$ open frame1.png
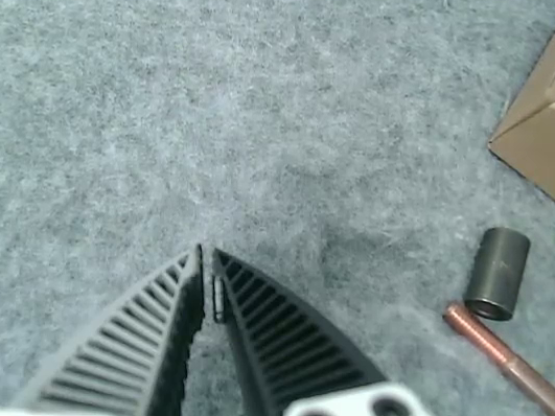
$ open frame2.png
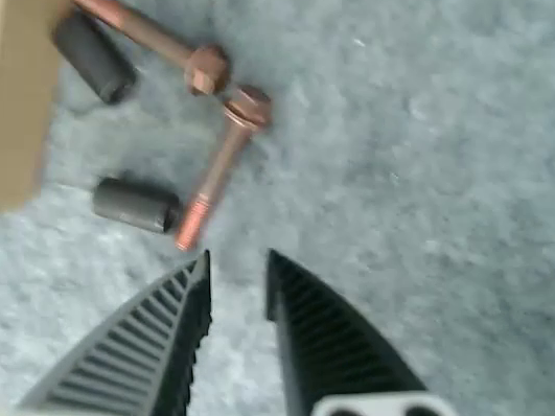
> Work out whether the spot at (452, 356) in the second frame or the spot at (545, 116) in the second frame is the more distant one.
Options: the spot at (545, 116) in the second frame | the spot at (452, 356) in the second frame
the spot at (452, 356) in the second frame
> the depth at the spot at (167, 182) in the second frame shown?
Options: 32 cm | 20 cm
20 cm
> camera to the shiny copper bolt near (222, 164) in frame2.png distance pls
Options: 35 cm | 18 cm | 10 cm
18 cm
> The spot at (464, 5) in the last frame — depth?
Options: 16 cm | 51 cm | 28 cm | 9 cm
16 cm
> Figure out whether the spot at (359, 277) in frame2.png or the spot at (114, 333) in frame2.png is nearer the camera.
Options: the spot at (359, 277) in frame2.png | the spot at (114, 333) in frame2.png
the spot at (114, 333) in frame2.png
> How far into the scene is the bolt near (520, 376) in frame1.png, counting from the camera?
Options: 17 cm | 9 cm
17 cm
